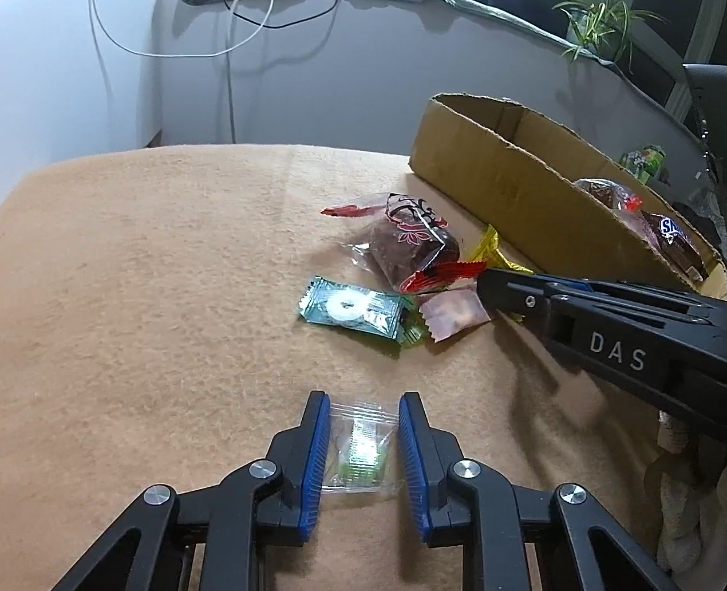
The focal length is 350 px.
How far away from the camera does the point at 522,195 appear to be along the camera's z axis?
190mm

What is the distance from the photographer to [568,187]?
16.2 cm

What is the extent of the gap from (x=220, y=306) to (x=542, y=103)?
0.786 metres

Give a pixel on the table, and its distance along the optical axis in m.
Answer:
(113,303), 0.131 m

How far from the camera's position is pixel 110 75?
31.5 centimetres

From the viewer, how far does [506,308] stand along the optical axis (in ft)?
0.492

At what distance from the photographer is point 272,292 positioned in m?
0.154

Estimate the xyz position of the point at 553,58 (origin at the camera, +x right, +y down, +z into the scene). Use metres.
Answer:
(0.396, -0.504, 0.535)

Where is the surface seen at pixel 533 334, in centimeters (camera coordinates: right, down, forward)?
(8.8, 2.0, 16.7)

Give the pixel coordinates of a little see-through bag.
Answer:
(360, 446)

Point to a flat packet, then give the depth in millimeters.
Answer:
(351, 308), 148 millimeters

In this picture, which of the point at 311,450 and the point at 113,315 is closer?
the point at 311,450

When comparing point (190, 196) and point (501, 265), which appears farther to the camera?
point (190, 196)

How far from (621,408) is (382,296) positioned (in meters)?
0.143

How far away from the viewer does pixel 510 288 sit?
144 mm

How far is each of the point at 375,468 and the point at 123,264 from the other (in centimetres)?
15.1

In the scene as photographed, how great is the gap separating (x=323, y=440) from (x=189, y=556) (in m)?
0.053

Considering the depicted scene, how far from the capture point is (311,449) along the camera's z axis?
8.7cm

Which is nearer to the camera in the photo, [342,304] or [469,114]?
[342,304]

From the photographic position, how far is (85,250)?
14.8cm
